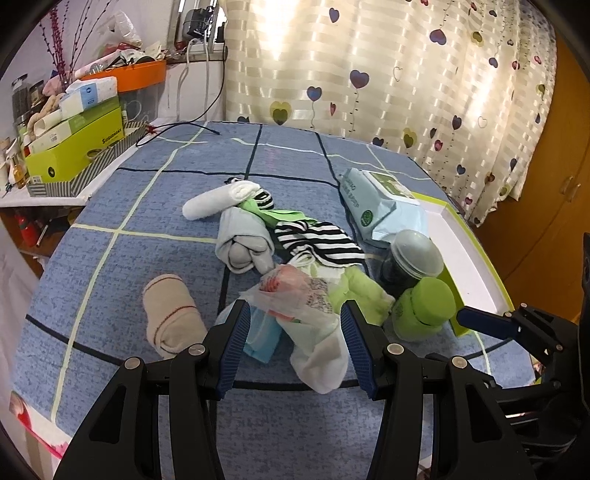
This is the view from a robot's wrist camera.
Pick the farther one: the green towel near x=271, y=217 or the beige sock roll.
The green towel
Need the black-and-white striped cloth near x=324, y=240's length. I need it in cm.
10 cm
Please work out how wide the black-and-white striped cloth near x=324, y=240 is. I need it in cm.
4 cm
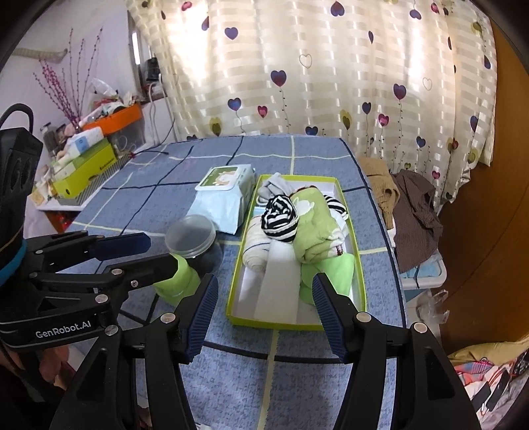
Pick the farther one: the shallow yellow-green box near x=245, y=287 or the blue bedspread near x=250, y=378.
The shallow yellow-green box
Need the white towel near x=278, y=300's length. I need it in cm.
9 cm
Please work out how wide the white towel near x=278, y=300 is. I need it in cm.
4 cm
